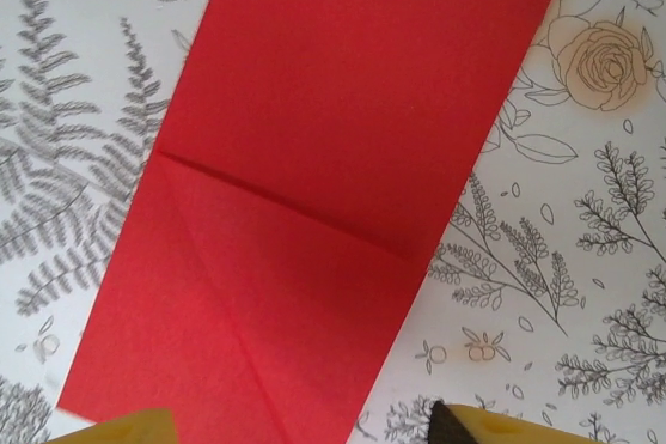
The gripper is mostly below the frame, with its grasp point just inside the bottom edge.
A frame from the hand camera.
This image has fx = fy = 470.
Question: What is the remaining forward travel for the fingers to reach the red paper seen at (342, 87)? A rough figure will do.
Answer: 8 cm

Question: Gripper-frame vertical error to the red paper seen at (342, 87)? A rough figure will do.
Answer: 6 cm up

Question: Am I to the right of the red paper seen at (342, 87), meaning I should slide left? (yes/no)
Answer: no

